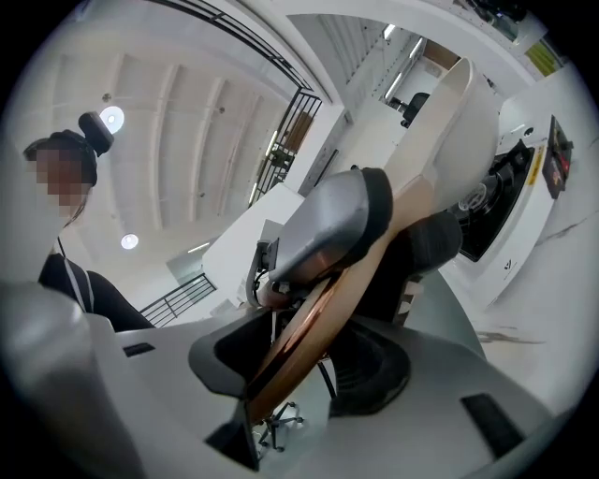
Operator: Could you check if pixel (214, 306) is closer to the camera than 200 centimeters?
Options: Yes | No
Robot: No
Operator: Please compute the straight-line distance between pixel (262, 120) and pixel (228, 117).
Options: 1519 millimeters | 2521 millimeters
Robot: 1519 millimeters
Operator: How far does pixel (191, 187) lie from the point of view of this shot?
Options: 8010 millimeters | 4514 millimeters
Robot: 4514 millimeters
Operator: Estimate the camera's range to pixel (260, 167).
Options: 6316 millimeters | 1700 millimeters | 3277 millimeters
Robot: 6316 millimeters
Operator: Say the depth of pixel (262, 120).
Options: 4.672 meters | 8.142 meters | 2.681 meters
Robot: 4.672 meters
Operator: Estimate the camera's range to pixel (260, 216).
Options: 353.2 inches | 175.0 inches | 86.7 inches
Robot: 86.7 inches
